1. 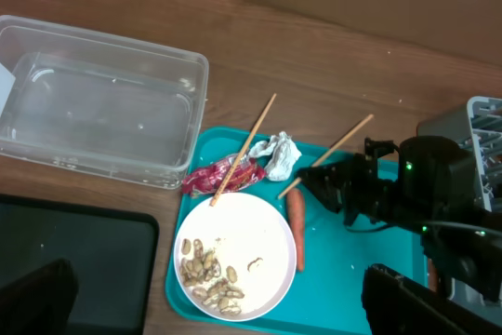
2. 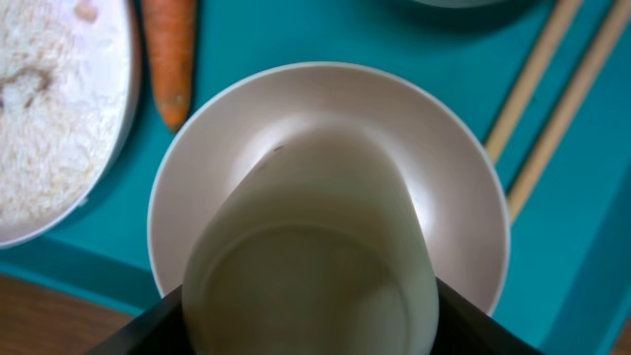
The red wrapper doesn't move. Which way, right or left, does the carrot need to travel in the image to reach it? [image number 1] Left
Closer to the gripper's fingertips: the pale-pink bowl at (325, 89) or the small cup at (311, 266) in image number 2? The small cup
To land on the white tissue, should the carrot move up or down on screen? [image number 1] Up
